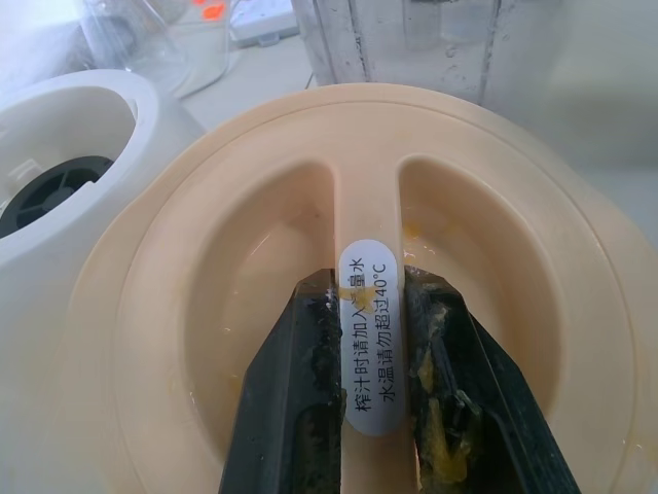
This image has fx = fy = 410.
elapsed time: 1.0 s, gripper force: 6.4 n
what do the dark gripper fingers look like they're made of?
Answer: shiny black plastic or rubber
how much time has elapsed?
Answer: 1.0 s
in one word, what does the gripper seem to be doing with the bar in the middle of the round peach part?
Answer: gripping
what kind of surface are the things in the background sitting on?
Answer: they're sitting on a plain white surface.
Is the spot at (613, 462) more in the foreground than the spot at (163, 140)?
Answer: yep
